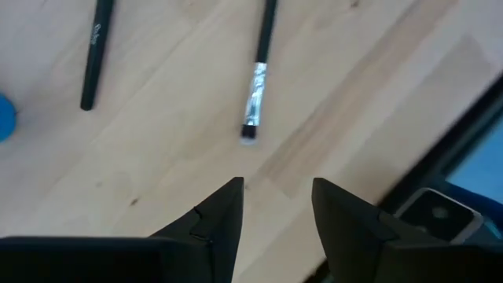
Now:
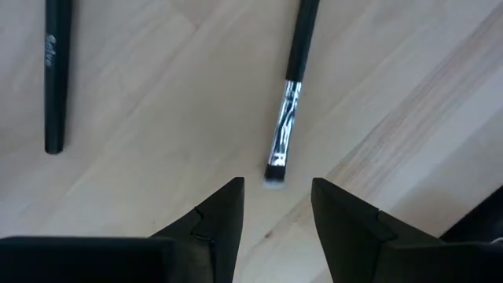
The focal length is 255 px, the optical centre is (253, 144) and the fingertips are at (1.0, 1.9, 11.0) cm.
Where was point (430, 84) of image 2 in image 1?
[360, 69]
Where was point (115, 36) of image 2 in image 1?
[139, 29]
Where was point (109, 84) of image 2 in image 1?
[131, 62]
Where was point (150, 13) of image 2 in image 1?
[163, 15]
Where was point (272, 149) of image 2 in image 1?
[246, 112]
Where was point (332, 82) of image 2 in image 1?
[288, 66]
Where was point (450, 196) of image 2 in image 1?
[384, 161]
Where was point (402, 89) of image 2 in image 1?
[339, 73]
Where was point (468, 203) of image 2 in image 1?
[399, 167]
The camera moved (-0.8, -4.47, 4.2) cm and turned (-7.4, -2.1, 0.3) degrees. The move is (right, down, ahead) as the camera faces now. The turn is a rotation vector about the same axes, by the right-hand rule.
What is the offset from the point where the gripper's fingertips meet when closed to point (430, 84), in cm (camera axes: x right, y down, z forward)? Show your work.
Match in image 1: (360, 69)
Lens distortion: small
Without the rotation = (360, 69) rotated by (7.4, 2.1, -0.3) degrees = (376, 29)
Parallax in y = 29 - 84 = -55 px
Pixels from centre = 29 - 144 = -115 px
Depth = (focal length * move down - pixels from centre * move ahead) / parallax = (255 * (-4.47) - (-115) * 4.2) / (-55) = (-1139.85 - (-483)) / (-55) = -656.85 / (-55) = 11.9 cm
Right of the camera = (x - centre x) * depth / focal length = (430 - 253) * 11.9 / 255 = 8.3 cm
Down from the camera = (y - centre y) * depth / focal length = (84 - 144) * 11.9 / 255 = -2.8 cm
Offset = (right, down, depth) - fingertips = (8.3, -2.8, 11.9) - (1.0, 1.9, 11.0) = (7.3, -4.7, 0.9) cm
Between the fingers? no
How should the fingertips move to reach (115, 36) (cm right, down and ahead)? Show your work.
Match in image 1: (139, 29)
Lens distortion: small
Without the rotation = (139, 29) rotated by (7.4, 2.1, -0.3) degrees = (142, -10)
Parallax in y = -10 - 36 = -46 px
Pixels from centre = -10 - 144 = -154 px
Depth = (focal length * move down - pixels from centre * move ahead) / parallax = (255 * (-4.47) - (-154) * 4.2) / (-46) = (-1139.85 - (-646.8)) / (-46) = -493.05 / (-46) = 10.7 cm
Right of the camera = (x - centre x) * depth / focal length = (115 - 253) * 10.7 / 255 = -5.8 cm
Down from the camera = (y - centre y) * depth / focal length = (36 - 144) * 10.7 / 255 = -4.5 cm
Offset = (right, down, depth) - fingertips = (-5.8, -4.5, 10.7) - (1.0, 1.9, 11.0) = (-6.8, -6.4, -0.3) cm
Between the fingers? no
